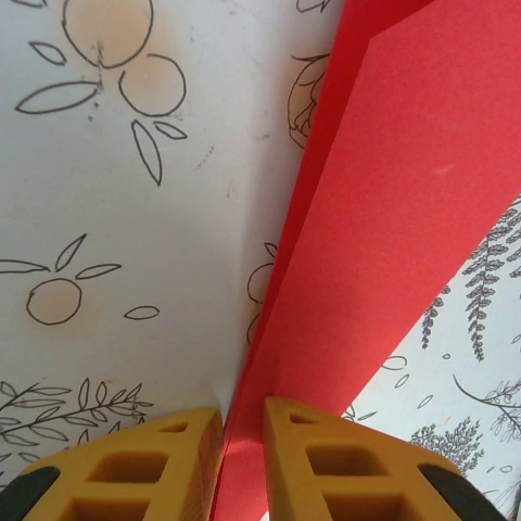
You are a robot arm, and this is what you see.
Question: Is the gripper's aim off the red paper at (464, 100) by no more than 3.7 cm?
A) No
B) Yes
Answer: A

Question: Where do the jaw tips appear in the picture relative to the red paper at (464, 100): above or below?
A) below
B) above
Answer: A

